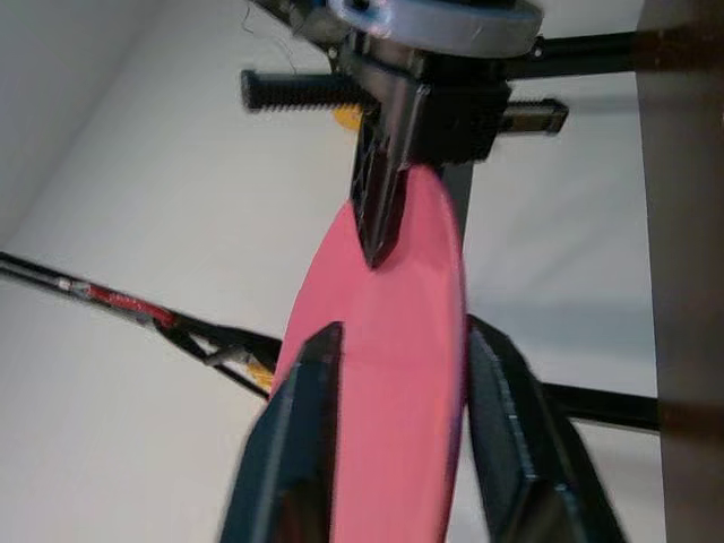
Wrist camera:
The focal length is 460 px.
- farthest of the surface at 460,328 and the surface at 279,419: the surface at 460,328
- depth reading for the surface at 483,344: 3.4 in
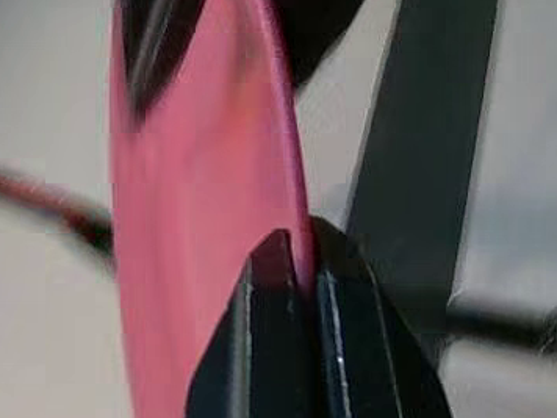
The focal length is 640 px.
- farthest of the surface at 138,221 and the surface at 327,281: the surface at 138,221
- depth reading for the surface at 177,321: 7.7 in
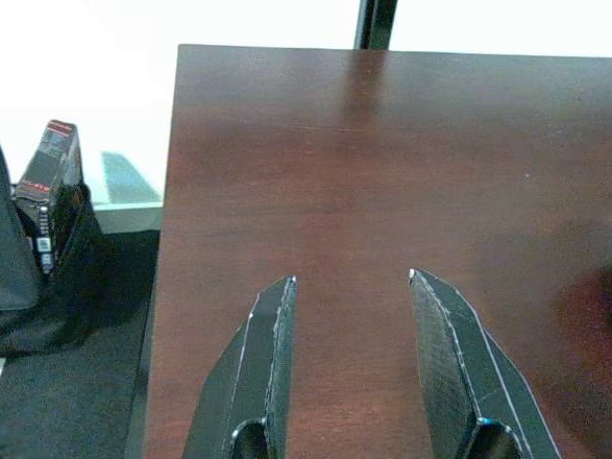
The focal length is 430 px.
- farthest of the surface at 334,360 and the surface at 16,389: the surface at 16,389
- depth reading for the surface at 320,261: 11.3 in
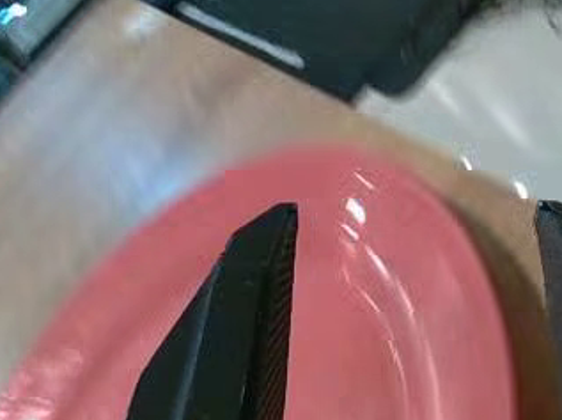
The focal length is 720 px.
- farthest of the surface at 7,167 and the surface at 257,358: the surface at 7,167
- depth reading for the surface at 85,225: 14.5 in
